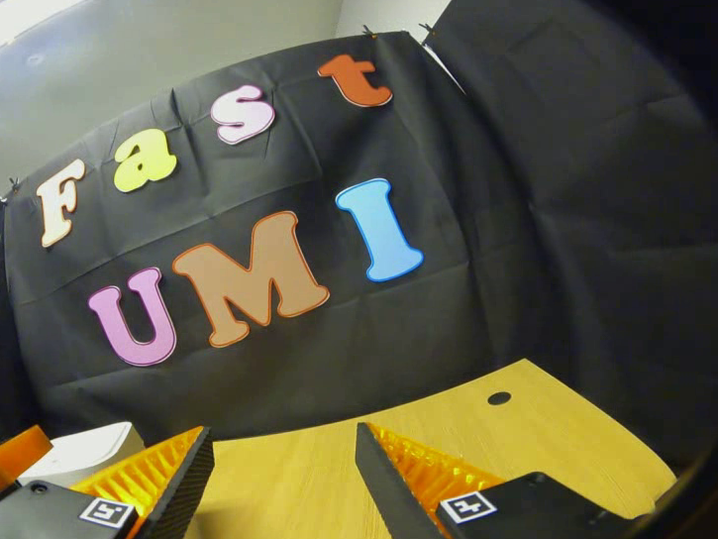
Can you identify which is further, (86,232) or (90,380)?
(86,232)

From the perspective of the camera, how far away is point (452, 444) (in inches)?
22.08

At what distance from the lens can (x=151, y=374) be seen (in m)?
0.719

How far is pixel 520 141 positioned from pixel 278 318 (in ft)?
3.299

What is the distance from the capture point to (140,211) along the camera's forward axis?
2.624 ft

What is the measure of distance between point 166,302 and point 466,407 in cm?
85.1

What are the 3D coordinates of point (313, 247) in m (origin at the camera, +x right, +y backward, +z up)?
(-0.121, -0.885, 0.071)

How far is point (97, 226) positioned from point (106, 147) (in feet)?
1.221

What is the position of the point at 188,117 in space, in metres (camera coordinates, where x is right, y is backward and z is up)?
(-0.525, -0.898, 0.622)

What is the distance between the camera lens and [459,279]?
36.11 inches

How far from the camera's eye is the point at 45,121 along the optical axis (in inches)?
42.14

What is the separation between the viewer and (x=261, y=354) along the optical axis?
2.697 ft

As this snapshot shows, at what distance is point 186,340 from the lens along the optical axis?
766mm

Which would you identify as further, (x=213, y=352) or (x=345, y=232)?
(x=345, y=232)

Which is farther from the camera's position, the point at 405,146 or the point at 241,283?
the point at 405,146

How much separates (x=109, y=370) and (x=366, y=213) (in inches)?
35.83

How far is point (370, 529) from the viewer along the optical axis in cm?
35.0
